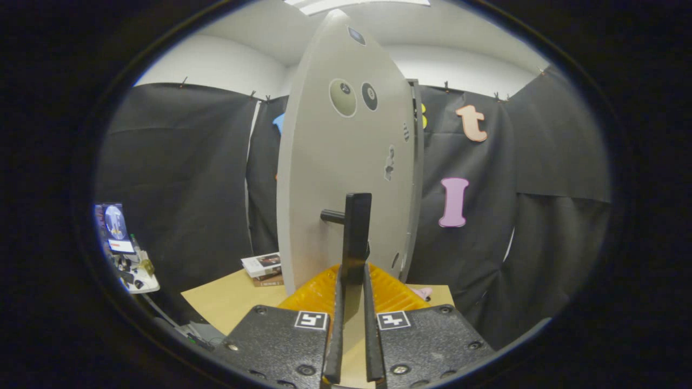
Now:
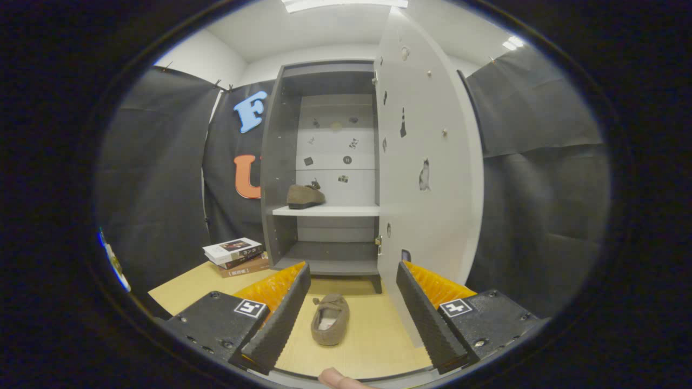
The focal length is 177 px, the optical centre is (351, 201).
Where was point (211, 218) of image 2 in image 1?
[254, 226]
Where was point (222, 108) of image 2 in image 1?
[262, 121]
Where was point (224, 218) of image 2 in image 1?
[265, 228]
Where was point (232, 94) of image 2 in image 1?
[270, 105]
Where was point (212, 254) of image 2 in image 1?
[248, 267]
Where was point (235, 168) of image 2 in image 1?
[277, 184]
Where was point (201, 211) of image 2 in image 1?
[244, 220]
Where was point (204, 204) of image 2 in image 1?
[247, 213]
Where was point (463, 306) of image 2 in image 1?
on the gripper
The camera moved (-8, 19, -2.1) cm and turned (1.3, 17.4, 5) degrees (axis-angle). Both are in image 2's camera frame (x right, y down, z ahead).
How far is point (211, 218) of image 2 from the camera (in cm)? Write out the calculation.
Match in image 1: (254, 226)
Lens distortion: too large to triangulate
Estimated depth ≈ 93.4 cm
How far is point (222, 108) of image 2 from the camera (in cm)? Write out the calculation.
Match in image 1: (262, 121)
Lens distortion: too large to triangulate
Estimated depth ≈ 90.0 cm
